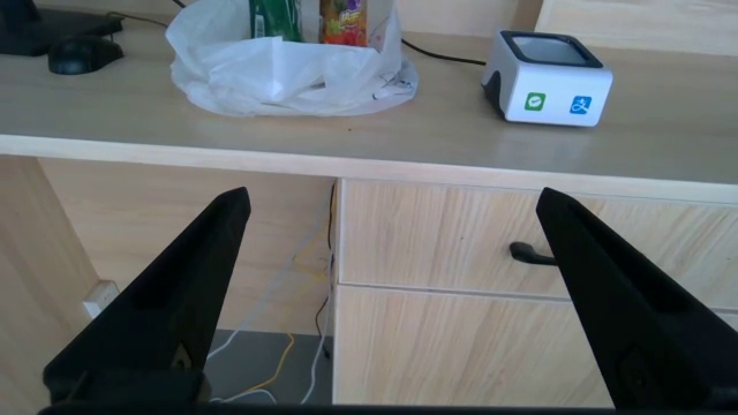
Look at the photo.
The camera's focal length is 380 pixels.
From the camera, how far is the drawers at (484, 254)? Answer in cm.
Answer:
36.8 centimeters.
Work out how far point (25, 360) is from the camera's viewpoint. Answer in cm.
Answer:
89.3 centimeters.
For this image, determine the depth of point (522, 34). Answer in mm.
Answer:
414 millimeters.
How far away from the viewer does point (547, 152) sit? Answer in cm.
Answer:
33.0 centimeters.
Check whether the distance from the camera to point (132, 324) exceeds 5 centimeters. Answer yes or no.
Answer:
Yes.
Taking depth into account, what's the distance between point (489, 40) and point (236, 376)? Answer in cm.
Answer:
105.9 centimeters.
